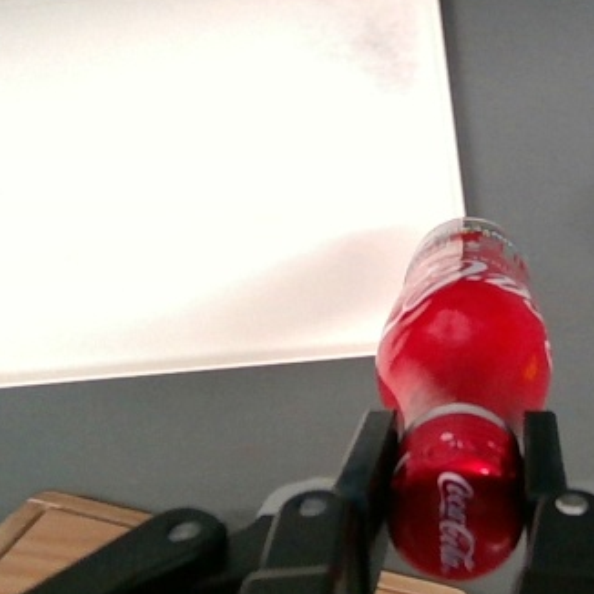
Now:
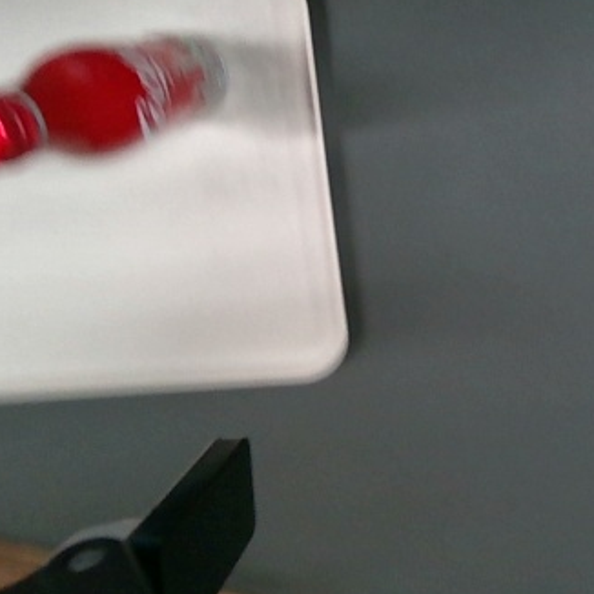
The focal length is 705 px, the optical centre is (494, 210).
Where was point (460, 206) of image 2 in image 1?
[581, 177]
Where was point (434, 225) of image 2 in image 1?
[556, 196]
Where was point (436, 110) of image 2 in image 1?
[557, 84]
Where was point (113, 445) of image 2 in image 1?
[254, 421]
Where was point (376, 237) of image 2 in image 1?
[501, 211]
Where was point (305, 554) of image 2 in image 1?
hidden
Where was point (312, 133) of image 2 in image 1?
[440, 112]
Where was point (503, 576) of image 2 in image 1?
out of view
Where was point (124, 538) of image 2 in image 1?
on the gripper
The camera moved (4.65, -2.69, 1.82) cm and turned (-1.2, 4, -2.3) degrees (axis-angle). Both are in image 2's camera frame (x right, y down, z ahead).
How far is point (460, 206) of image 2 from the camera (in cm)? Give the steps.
Same point in image 1: (581, 177)
Lens distortion: small
Corrected for the turn = (581, 177) rotated by (1.2, -4, 2.3) degrees = (533, 165)
Shift in x = 533 - 460 = 73 px
Pixels from centre = 533 - 494 = 39 px
Depth = (focal length * move right - pixels from centre * move ahead) / shift = (705 * 4.65 - 39 * 1.82) / 73 = (3278.25 - 70.98) / 73 = 3207.27 / 73 = 43.9 cm
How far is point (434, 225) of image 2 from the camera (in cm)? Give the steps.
Same point in image 1: (556, 196)
Lens distortion: small
Corrected for the turn = (556, 196) rotated by (1.2, -4, 2.3) degrees = (507, 183)
Shift in x = 507 - 434 = 73 px
Pixels from centre = 507 - 494 = 13 px
Depth = (focal length * move right - pixels from centre * move ahead) / shift = (705 * 4.65 - 13 * 1.82) / 73 = (3278.25 - 23.66) / 73 = 3254.59 / 73 = 44.6 cm
